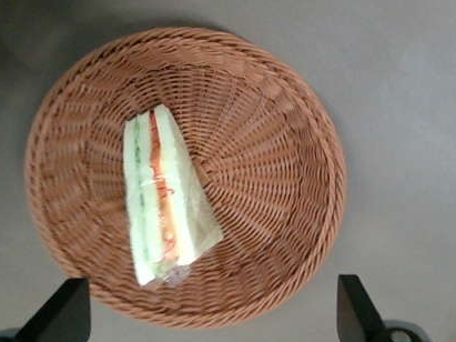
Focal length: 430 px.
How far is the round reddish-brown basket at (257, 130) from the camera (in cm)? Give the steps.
Physical size ≈ 29.2 cm
Edges: (26, 177), (344, 177)
Size in pixels = 344 - 26 = 318 px
Depth = focal length × physical size / size in pixels = 430 × 29.2 / 318 = 39.5 cm
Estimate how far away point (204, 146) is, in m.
0.42
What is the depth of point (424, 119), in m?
0.44
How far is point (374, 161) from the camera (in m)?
0.45
